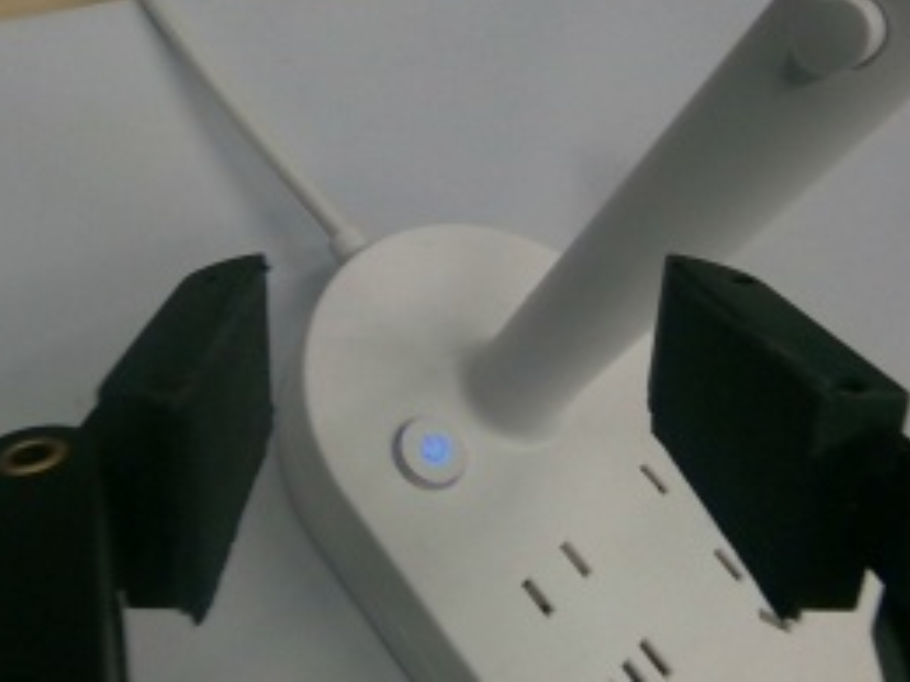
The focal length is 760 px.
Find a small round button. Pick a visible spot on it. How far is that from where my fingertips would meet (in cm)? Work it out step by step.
Where the fingertips would meet: pixel (460, 313), depth ≈ 11.4 cm
Small round button: pixel (428, 445), depth ≈ 16.3 cm
Forward = object depth - fingertip depth = 16.3 - 11.4 = 4.9 cm
Right of the fingertips ≈ -0.3 cm
Down from the fingertips ≈ 3.2 cm
Total distance = sqrt(forward^2 + right^2 + down^2) = sqrt(4.9^2 + (-0.3)^2 + 3.2^2) = 5.9 cm
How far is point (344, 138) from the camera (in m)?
0.254
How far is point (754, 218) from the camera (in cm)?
11.4
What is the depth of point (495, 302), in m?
0.194
